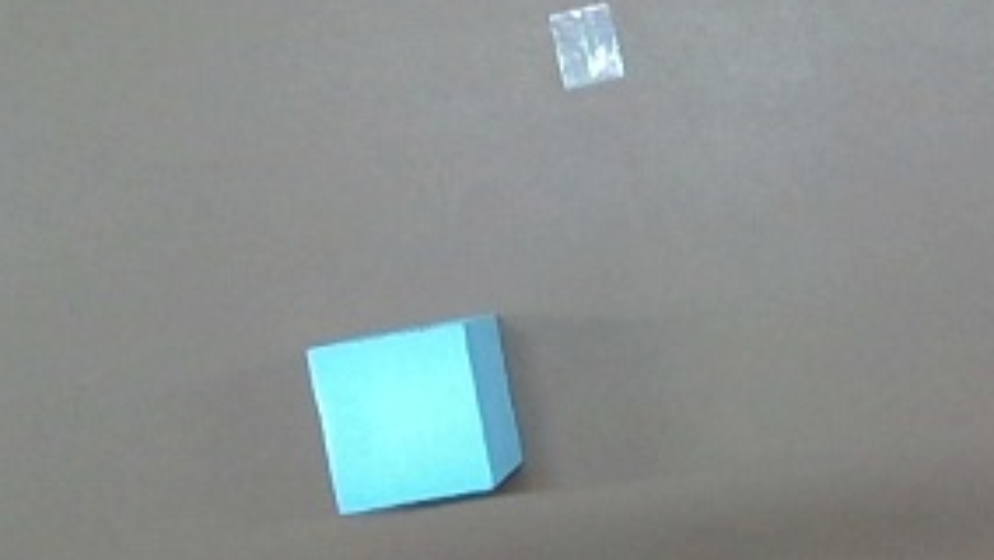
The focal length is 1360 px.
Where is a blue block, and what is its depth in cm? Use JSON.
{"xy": [418, 407], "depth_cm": 48.2}
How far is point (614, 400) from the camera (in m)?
0.55
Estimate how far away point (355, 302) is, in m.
0.55
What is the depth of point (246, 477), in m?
0.56
